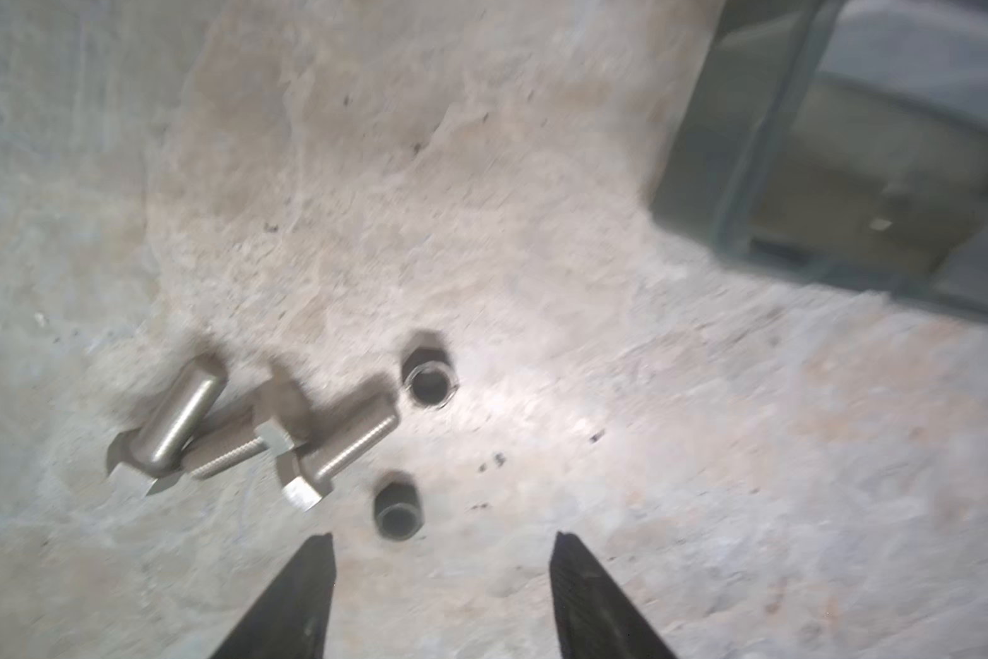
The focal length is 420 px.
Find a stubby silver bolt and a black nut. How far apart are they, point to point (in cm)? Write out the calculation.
Stubby silver bolt: at (306, 469), depth ≈ 16.7 cm
Black nut: at (398, 505), depth ≈ 18.6 cm
Offset in the image plane ≈ 4.0 cm
Depth offset = 18.6 - 16.7 = 1.9 cm
Distance = √(offset in the image plane² + depth offset²) = √(4.0² + 1.9²) = 4.4 cm
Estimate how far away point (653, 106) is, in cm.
15.1
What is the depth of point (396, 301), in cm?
16.6
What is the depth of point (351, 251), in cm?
15.7
